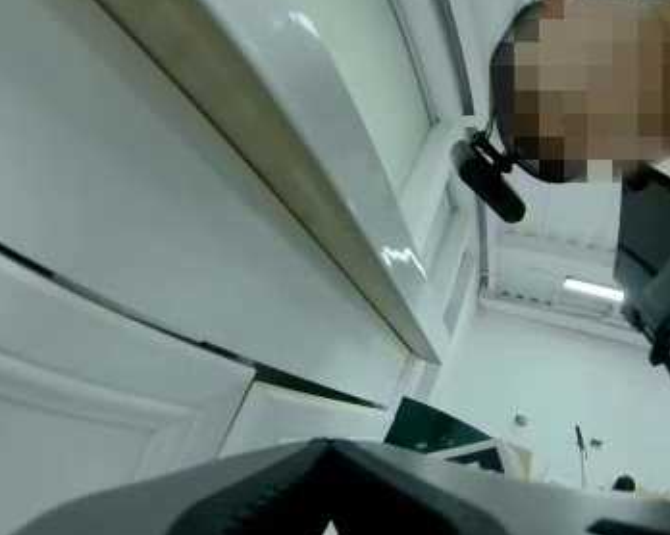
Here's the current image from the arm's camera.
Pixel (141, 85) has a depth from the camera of 9.1 cm.
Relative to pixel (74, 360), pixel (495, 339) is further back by 360.1 cm.
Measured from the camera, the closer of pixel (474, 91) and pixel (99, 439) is pixel (99, 439).
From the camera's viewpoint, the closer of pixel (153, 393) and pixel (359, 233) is pixel (153, 393).
